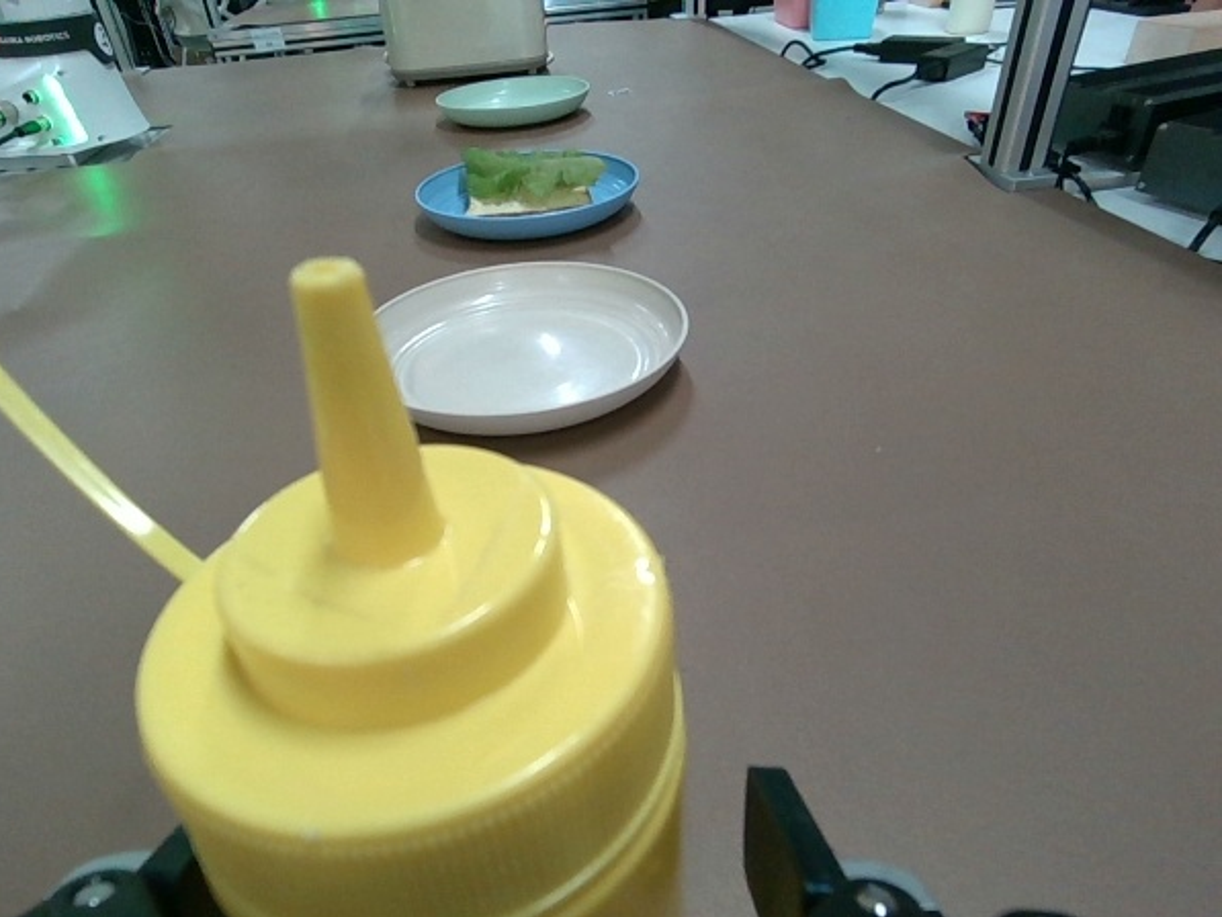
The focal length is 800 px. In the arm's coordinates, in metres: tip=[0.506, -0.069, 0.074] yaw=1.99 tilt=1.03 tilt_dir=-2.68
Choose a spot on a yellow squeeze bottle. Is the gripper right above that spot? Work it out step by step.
Yellow squeeze bottle: at (410, 690)
Going straight down, the gripper lands at: (519, 782)
Error right in the picture ≈ -0.002 m
Error up in the picture ≈ -0.035 m (measured in the arm's xy plane; from this camera angle, the point appears above the landing spot)
Picture right, in the arm's axes = (cos(yaw), sin(yaw)) = (cos(1.99), sin(1.99)) = (-0.407, 0.913)
Picture up, in the arm's axes = (-sin(yaw), cos(yaw)) = (-0.913, -0.407)
Move = error right × picture right + error up × picture up = -0.002 × (-0.407, 0.913) + (-0.035) × (-0.913, -0.407) = (0.033, 0.012) m
Goal = tip + move = (0.506, -0.069) + (0.033, 0.012) = (0.539, -0.057) m
Distance to move = √(0.033² + 0.012²) = 0.035 m
Lined up (within 0.02 m)? 0.035 ≥ 0.02, so no
